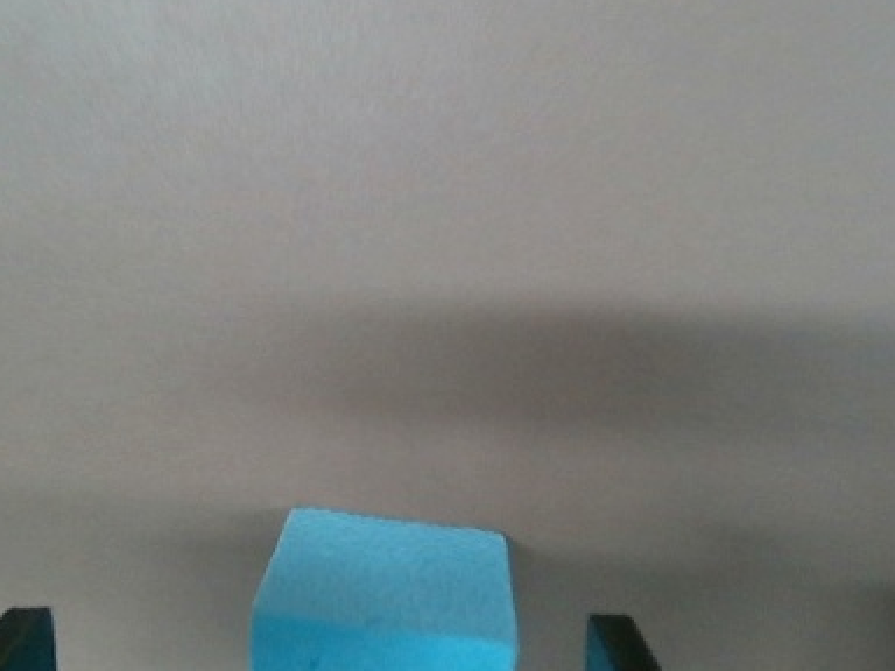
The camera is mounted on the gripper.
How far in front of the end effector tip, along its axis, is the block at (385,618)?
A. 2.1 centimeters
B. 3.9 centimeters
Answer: B
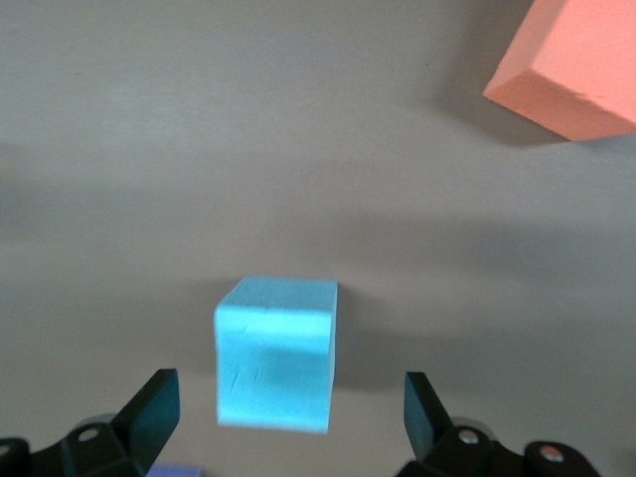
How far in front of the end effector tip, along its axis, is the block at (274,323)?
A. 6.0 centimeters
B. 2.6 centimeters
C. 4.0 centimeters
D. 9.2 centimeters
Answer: B
